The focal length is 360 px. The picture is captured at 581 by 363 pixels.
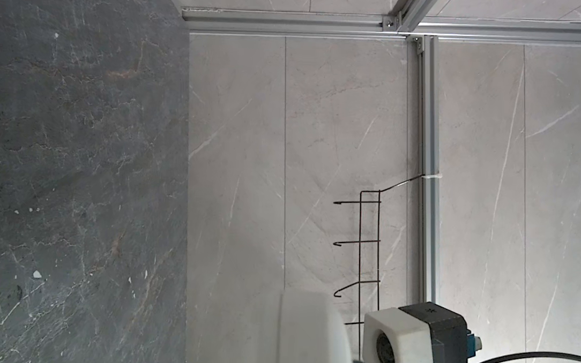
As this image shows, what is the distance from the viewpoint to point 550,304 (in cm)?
73.1

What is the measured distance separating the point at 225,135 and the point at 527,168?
0.640 meters

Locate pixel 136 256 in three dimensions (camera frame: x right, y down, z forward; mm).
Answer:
(-189, 86, 462)

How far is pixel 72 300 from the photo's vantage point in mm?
331

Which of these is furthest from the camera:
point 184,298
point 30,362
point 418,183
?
point 418,183

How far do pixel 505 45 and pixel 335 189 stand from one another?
0.463 metres

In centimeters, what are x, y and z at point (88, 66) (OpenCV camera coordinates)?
(-18.7, -10.1, 35.2)

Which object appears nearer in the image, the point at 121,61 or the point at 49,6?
the point at 49,6

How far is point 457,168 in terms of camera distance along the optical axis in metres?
0.733

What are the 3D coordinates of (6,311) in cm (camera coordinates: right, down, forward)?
(-19.1, 8.3, 25.8)

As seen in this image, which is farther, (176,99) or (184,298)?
(184,298)

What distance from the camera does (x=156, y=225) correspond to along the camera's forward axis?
1.729 feet

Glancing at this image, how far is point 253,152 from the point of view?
2.443 feet

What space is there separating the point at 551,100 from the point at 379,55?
0.385m

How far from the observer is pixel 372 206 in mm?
736

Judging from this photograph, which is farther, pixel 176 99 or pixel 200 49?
pixel 200 49

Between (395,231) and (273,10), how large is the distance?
479mm

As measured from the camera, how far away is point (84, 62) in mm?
347

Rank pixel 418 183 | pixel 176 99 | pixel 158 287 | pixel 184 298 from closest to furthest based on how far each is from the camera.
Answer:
pixel 158 287, pixel 176 99, pixel 184 298, pixel 418 183

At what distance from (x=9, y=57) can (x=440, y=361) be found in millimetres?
323

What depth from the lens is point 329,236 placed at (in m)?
0.740

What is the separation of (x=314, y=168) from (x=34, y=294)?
530 mm

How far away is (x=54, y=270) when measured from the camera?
1.006 feet
